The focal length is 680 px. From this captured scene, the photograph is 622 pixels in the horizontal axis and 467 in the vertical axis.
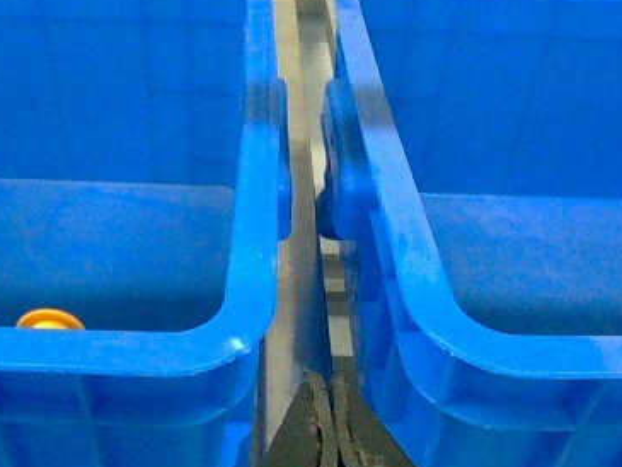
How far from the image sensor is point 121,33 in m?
0.435

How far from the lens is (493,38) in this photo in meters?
0.457

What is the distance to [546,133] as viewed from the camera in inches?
20.00

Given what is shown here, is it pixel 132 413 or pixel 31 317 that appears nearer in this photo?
pixel 132 413

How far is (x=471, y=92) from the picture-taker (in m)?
0.482

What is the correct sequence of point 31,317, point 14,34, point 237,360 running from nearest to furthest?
point 237,360, point 31,317, point 14,34

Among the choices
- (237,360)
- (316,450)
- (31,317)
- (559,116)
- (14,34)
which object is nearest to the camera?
(316,450)

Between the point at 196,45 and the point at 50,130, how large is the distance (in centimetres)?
12.7

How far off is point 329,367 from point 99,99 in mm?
243

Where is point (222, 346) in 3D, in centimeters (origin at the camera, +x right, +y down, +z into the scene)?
(-2.4, 3.1, 18.4)

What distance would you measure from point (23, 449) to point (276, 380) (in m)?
0.177

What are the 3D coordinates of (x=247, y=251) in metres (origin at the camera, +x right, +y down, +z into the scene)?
(-0.020, 0.006, 0.219)

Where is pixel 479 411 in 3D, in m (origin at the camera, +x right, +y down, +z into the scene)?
(0.050, 0.053, 0.205)

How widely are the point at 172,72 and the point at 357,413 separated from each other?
15.69 inches

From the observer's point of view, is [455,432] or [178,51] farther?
[178,51]

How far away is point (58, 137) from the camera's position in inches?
18.98

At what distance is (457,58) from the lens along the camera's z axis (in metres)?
0.465

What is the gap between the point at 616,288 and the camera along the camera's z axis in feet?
1.568

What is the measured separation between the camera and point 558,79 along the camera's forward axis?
1.578ft

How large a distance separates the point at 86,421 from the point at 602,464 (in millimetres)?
163

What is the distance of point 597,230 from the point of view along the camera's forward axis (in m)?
0.520

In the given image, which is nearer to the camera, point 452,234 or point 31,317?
point 31,317

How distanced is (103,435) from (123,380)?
2.8 centimetres
